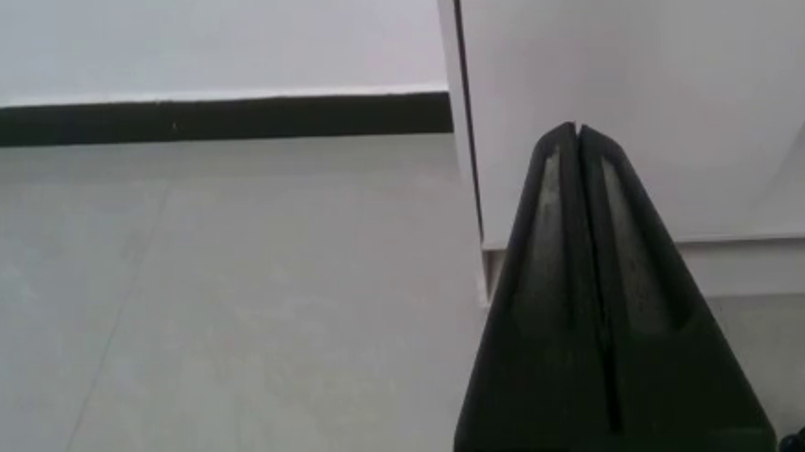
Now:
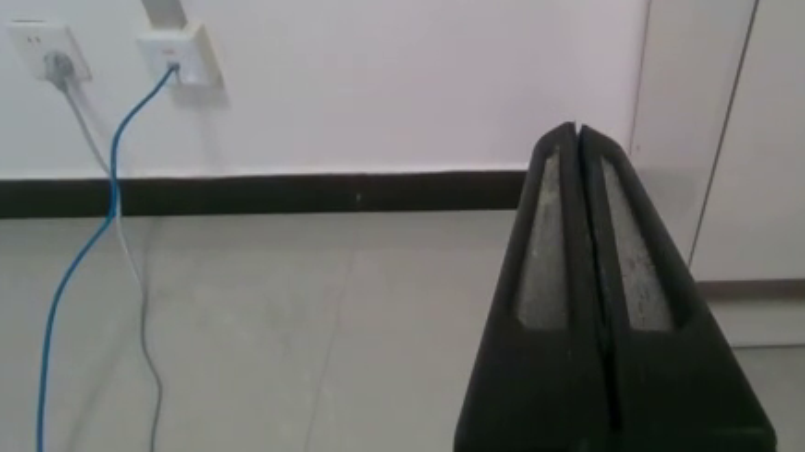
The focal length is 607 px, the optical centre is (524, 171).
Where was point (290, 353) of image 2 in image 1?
[79, 306]
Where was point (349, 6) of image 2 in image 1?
out of view
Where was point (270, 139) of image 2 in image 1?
[41, 64]
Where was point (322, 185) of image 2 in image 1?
[119, 114]
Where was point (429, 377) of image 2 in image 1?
[224, 333]
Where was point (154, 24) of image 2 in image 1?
out of view
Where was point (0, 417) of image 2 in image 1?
out of view
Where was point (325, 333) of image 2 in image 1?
[120, 283]
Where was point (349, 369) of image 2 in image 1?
[140, 325]
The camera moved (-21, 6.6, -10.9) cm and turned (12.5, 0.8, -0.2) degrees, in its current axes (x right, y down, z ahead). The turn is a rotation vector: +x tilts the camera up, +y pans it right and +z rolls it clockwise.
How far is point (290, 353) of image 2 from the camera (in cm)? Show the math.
Same point in image 1: (79, 306)
Lens distortion: small
Corrected for the turn = (79, 306) rotated by (-12.5, -0.8, 0.2) degrees = (30, 455)
Parallax in x = 30 - 290 = -260 px
Pixels from centre = 30 - 524 = -494 px
Depth = (focal length * move right - pixels from centre * move ahead) / parallax = (607 * (-21) - (-494) * (-10.9)) / (-260) = (-12747 - 5384.6) / (-260) = -18131.6 / (-260) = 69.7 cm
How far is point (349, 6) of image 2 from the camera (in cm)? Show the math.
Same point in image 1: out of view, so can't triangulate
Depth ~ 66.4 cm
